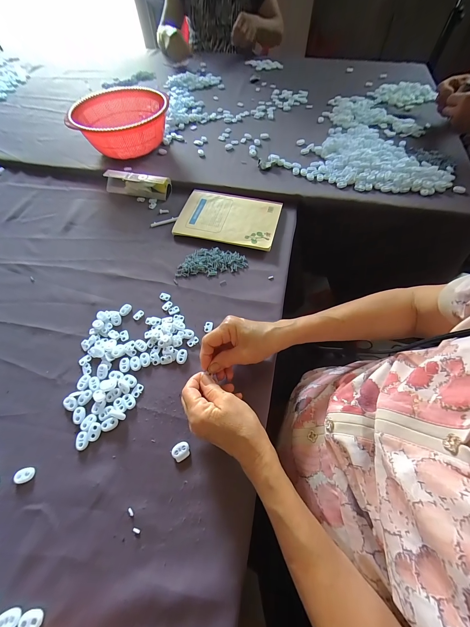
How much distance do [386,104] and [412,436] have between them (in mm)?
1002

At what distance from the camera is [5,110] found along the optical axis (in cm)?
83.3

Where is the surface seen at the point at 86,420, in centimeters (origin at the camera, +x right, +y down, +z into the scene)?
(-20.6, 14.8, 33.1)

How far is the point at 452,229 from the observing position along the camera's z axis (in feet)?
1.719

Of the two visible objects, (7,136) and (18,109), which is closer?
(7,136)

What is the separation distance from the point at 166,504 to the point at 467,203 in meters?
0.768

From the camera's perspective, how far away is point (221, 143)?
2.184 ft

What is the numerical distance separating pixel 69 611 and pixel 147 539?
9.1 cm

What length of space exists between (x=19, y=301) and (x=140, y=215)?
29.0 cm

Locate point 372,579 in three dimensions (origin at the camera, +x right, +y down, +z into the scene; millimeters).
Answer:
(129, 250, 225)

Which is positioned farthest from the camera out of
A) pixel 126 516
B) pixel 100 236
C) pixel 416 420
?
pixel 100 236

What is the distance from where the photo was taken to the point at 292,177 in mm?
578

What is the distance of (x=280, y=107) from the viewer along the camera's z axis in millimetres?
781

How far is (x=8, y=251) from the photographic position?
50.4cm

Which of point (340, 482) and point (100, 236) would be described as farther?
point (100, 236)

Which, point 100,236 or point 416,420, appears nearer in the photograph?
point 416,420

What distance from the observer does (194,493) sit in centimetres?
28.9

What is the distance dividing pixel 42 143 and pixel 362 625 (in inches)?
44.65

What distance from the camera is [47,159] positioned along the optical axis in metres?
0.669

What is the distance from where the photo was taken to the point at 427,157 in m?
0.593

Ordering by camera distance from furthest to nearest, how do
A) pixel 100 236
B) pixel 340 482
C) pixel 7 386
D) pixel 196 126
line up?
pixel 196 126
pixel 100 236
pixel 7 386
pixel 340 482

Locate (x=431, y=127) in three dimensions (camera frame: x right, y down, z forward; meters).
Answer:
(0.561, -0.531, 0.683)

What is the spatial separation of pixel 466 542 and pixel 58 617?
37.7 cm
